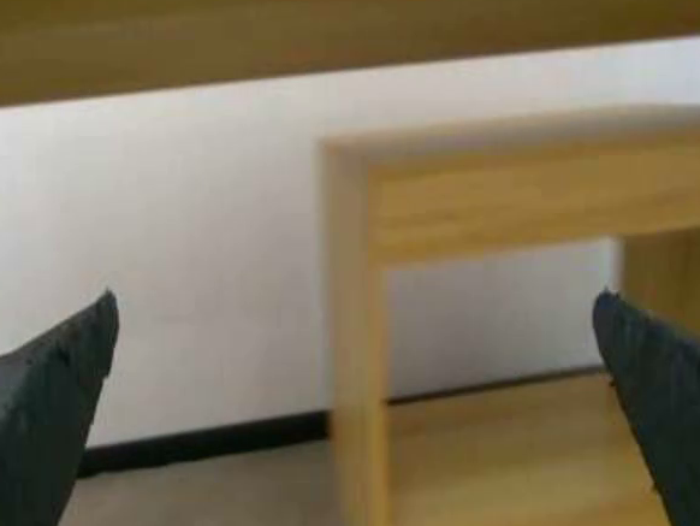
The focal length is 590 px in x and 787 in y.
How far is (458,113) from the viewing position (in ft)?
3.810

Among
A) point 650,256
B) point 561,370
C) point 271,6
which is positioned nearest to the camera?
point 271,6

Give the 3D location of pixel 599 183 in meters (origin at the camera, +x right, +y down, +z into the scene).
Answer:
(0.284, -0.067, 0.693)

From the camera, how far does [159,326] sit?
1.110 m

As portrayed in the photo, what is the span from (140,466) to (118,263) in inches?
12.29

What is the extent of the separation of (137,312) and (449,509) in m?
0.640

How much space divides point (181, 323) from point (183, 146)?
254 millimetres

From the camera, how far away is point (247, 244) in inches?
44.10

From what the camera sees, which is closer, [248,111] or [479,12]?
[479,12]

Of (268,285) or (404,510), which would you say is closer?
(404,510)

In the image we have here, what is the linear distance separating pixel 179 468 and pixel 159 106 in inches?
20.69

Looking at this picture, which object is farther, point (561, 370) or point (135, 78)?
point (561, 370)

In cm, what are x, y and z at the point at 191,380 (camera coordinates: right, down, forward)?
(-31.7, 17.6, 114.0)

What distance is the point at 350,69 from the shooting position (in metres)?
0.823

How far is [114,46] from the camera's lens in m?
0.753

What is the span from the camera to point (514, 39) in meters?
0.859

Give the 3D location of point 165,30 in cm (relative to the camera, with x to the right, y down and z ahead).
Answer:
(-24.2, -22.7, 76.2)

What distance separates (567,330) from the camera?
4.197ft

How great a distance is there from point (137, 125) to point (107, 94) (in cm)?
29.5

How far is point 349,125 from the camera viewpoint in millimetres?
1123

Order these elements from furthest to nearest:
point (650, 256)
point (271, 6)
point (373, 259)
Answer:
point (650, 256), point (271, 6), point (373, 259)

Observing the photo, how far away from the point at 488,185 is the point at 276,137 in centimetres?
53.4

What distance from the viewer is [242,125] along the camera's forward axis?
1.084 m
